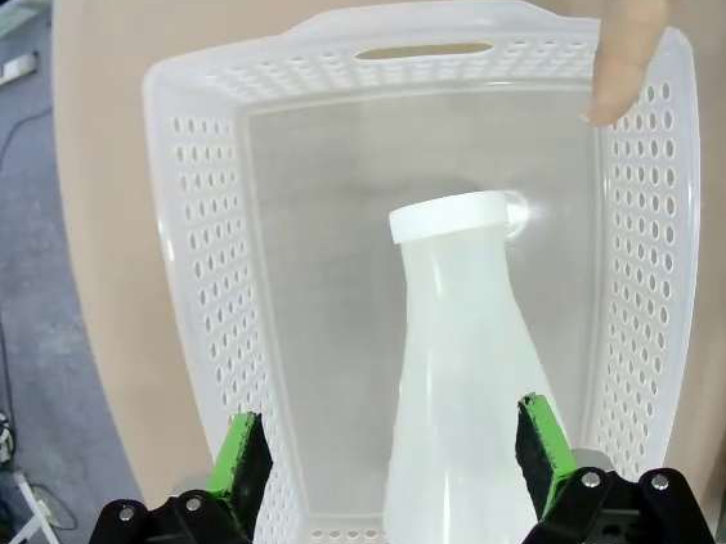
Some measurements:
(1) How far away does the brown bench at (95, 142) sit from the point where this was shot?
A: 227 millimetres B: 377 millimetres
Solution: A
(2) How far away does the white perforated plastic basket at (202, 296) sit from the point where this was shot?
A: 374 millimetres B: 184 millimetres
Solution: B
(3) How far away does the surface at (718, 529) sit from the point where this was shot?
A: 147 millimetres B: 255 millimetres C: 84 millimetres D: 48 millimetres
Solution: B
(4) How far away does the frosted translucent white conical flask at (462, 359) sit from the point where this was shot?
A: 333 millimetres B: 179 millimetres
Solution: B
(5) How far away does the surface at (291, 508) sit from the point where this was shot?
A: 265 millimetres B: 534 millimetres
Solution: A
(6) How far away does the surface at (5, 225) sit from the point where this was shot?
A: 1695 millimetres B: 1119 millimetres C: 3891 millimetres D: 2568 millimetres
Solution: B
